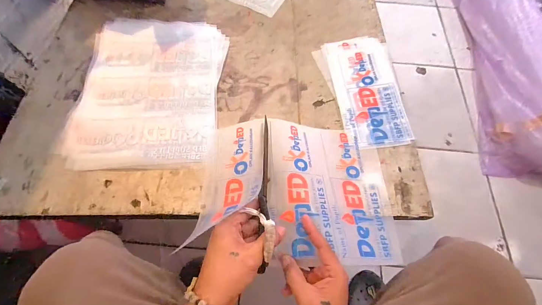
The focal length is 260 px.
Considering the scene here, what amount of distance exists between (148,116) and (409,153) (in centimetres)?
50.1

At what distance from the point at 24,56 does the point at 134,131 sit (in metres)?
0.365

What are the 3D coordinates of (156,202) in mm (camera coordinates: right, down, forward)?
(-191, 83, 426)

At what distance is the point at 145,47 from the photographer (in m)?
0.582

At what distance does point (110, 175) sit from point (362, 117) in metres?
0.475

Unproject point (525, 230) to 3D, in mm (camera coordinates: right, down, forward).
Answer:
(991, 304, 991)

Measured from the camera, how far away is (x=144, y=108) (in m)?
0.507

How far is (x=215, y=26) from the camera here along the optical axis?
629mm

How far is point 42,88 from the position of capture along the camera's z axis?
50.9 cm

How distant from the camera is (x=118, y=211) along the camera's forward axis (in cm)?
41.7

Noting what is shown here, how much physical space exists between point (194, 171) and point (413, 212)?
1.255 feet

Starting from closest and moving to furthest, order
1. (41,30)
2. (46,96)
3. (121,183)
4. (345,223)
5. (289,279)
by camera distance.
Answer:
(289,279), (345,223), (121,183), (46,96), (41,30)

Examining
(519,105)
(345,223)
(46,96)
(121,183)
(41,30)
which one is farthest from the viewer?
(519,105)

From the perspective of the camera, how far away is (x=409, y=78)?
1106mm

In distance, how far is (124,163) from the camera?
449mm

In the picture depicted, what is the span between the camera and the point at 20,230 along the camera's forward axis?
2.037 feet

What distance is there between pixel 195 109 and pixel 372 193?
368mm

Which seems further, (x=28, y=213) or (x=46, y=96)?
(x=46, y=96)

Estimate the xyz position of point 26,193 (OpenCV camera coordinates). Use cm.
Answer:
(-40.5, 6.8, 42.3)

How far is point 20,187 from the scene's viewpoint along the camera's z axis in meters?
0.426

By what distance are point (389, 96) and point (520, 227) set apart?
97.2 centimetres

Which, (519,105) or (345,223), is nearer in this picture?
(345,223)

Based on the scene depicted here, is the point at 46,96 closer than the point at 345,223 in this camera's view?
No
